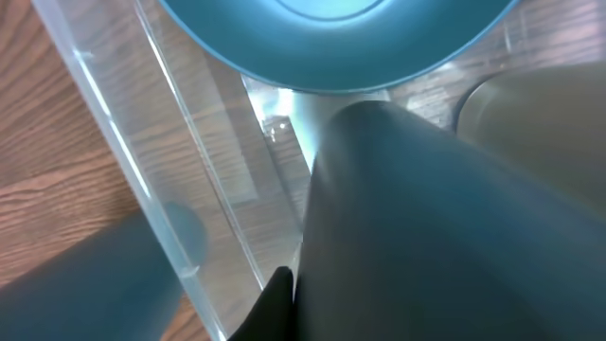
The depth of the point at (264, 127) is twenty-three centimetres.
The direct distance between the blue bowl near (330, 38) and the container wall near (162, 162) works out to sixteen centimetres.
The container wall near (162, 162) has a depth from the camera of twenty-four centimetres.
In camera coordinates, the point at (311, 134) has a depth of twenty-three centimetres.
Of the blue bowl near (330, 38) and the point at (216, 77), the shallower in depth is the blue bowl near (330, 38).
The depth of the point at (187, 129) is twenty-three centimetres.
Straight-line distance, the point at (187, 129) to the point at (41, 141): twelve centimetres.
